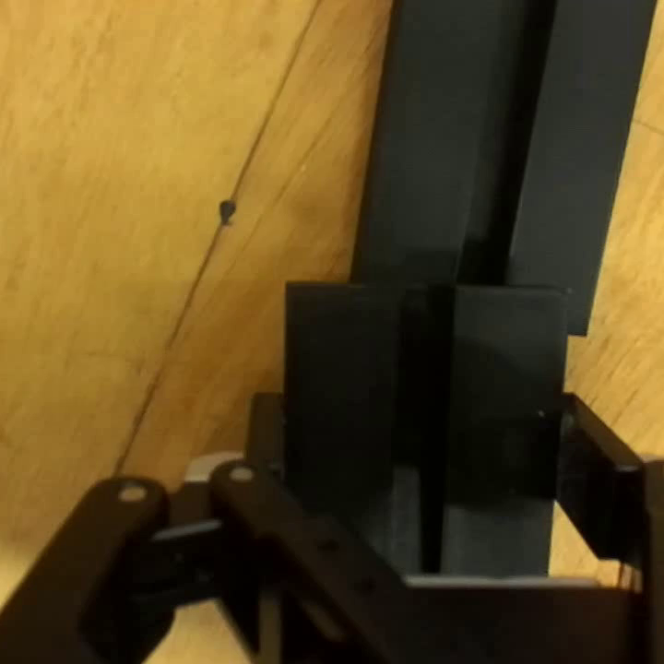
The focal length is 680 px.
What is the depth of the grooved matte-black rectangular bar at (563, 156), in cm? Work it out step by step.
Real span ≈ 2.6 cm
Endpoints: (528, 149), (620, 168)
Span in the image = sqrt((620 - 528)^2 + (168 - 149)^2) = 94 px
Depth = focal length * real span / span in the image = 680 * 2.6 / 94 = 18.8 cm
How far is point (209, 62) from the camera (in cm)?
17.5
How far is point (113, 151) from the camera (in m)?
0.18
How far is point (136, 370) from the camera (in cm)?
18.6
